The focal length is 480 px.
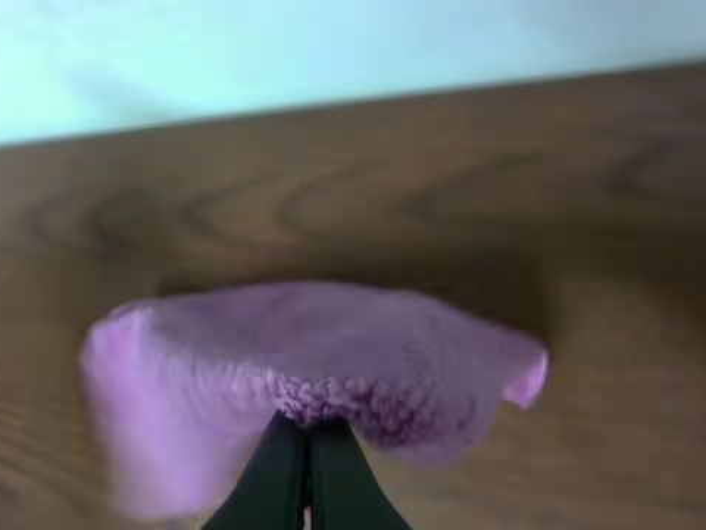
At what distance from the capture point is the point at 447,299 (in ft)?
1.09

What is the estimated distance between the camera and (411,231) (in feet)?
1.18

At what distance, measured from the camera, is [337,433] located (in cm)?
7.8

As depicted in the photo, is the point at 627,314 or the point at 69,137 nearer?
the point at 627,314

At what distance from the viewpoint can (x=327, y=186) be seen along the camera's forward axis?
391mm

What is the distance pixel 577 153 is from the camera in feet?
1.15

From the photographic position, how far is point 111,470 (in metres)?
0.34

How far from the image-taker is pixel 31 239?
454 millimetres

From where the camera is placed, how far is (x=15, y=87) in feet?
1.48

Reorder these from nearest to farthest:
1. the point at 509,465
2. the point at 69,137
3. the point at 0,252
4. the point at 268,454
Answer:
the point at 268,454, the point at 509,465, the point at 0,252, the point at 69,137

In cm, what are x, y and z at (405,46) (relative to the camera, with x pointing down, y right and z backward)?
(-17.0, 4.0, -37.5)

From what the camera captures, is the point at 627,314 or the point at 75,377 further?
the point at 75,377

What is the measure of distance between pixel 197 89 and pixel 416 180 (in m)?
0.23

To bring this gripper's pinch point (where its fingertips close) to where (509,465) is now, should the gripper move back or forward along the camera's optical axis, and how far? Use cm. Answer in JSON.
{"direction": "forward", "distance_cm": 19.2}

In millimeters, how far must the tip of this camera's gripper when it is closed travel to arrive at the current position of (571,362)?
250

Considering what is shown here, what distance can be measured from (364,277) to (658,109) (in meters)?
0.23

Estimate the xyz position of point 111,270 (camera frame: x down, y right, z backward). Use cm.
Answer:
(0.5, -22.1, -41.4)

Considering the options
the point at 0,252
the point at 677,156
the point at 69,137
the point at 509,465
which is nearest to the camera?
the point at 509,465

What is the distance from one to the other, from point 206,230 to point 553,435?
298 millimetres

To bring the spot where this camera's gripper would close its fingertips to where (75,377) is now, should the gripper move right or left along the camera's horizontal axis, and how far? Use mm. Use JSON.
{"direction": "left", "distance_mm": 224}

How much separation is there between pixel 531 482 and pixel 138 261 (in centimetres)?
34.3

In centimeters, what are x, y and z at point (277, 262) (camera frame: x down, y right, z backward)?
(-0.2, -6.1, -37.6)

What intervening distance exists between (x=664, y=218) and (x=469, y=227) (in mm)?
116

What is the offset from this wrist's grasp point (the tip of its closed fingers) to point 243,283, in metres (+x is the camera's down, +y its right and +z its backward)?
(-0.020, -0.078, -0.281)

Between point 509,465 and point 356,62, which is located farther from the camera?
point 356,62

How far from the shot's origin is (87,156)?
480mm

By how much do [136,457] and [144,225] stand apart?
20.0 cm
